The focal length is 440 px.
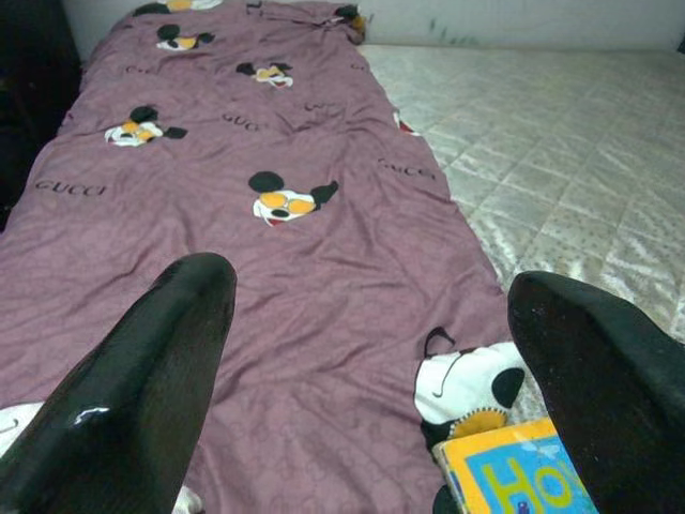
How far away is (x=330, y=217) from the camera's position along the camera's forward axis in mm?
602

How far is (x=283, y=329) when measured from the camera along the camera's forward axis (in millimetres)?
448

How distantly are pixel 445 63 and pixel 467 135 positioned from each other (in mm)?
432

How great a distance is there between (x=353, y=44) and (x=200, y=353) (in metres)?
1.262

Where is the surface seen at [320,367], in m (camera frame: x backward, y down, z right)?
(-0.407, 0.103, -0.024)

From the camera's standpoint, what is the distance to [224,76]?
2.957 ft

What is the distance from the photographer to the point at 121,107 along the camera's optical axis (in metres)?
0.786

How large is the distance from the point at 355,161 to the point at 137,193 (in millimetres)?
335

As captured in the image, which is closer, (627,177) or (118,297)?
(118,297)

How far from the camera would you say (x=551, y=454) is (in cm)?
38.4

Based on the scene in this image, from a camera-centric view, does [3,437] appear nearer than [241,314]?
Yes

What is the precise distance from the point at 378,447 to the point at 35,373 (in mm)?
322

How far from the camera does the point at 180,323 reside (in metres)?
0.071

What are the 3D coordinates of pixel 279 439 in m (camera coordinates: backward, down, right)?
(-0.322, 0.135, -0.049)

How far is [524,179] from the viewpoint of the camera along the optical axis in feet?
2.494

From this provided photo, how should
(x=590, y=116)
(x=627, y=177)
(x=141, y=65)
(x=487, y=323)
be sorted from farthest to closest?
(x=590, y=116) → (x=141, y=65) → (x=627, y=177) → (x=487, y=323)

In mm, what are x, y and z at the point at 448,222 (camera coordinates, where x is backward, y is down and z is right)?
(-617, -51, 147)

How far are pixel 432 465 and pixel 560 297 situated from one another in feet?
1.047

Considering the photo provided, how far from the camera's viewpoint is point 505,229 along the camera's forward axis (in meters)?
0.649

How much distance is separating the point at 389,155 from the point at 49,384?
0.572 m

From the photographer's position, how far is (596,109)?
103.6cm

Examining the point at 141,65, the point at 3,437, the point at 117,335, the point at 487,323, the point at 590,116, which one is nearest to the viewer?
the point at 117,335

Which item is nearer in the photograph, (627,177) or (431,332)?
(431,332)
